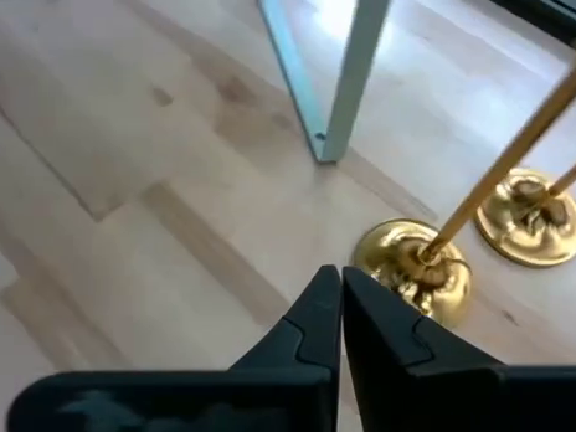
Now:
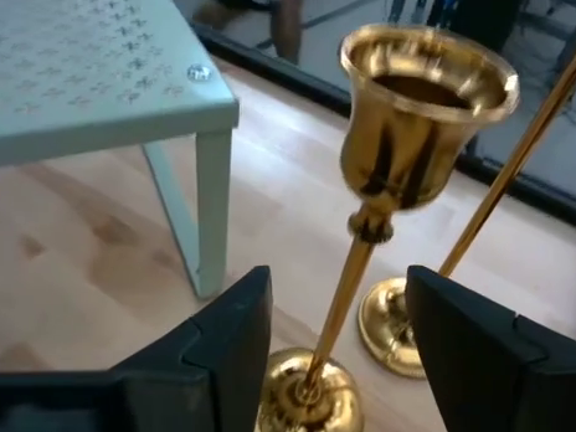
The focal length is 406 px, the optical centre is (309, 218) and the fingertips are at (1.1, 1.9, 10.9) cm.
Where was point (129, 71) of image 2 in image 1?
out of view
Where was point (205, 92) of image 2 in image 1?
out of view
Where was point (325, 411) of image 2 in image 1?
[439, 279]
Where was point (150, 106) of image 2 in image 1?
out of view
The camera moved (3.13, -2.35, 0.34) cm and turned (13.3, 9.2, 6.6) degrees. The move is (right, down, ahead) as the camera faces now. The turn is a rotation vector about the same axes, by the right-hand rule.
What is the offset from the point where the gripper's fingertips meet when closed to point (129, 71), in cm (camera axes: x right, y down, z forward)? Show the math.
Same point in image 1: out of view, so can't triangulate
Estimated depth ≈ 15.9 cm
Right of the camera = (x − centre x) × depth ÷ focal length = (129 − 309) × 15.9 ÷ 406 = -7.0 cm
Down from the camera = (y − centre y) × depth ÷ focal length = (71 − 218) × 15.9 ÷ 406 = -5.8 cm
Offset = (right, down, depth) − fingertips = (-7.0, -5.8, 15.9) − (1.1, 1.9, 10.9) = (-8.1, -7.7, 5.0) cm
Would the fingertips close on that exact spot? no
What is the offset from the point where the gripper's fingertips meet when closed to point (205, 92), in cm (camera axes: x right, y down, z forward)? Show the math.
Same point in image 1: out of view, so can't triangulate
Estimated depth ≈ 15.6 cm
Right of the camera = (x − centre x) × depth ÷ focal length = (205 − 309) × 15.6 ÷ 406 = -4.0 cm
Down from the camera = (y − centre y) × depth ÷ focal length = (92 − 218) × 15.6 ÷ 406 = -4.8 cm
Offset = (right, down, depth) − fingertips = (-4.0, -4.8, 15.6) − (1.1, 1.9, 10.9) = (-5.1, -6.7, 4.7) cm
Would the fingertips close on that exact spot? no
